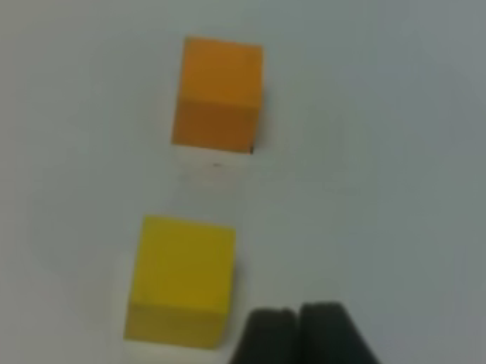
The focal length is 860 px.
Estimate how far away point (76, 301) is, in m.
0.381
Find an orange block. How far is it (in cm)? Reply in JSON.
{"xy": [219, 96], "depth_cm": 41.6}
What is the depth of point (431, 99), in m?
0.501
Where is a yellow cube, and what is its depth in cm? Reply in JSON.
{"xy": [184, 260], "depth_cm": 36.2}
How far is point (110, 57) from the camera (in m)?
0.472
